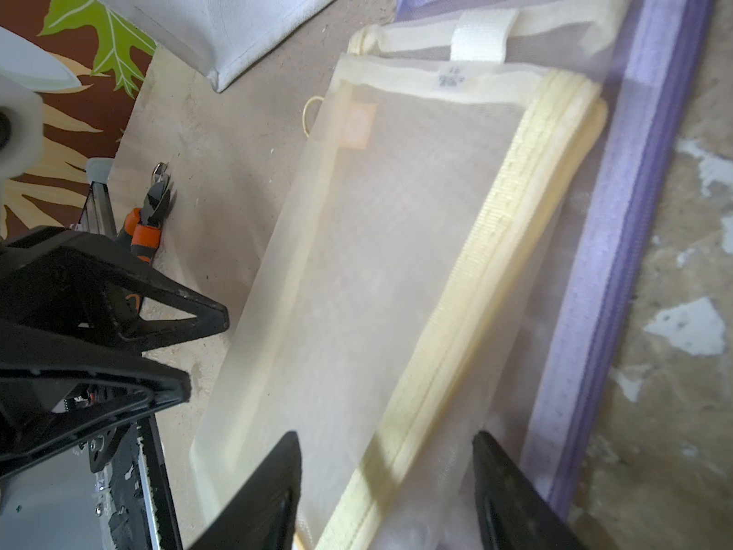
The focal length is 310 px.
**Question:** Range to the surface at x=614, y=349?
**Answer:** approximately 8.5 centimeters

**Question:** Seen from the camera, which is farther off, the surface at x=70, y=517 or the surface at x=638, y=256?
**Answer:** the surface at x=70, y=517

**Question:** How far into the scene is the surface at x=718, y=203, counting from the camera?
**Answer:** approximately 7.6 centimeters

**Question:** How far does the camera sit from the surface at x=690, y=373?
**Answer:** approximately 7.5 centimeters

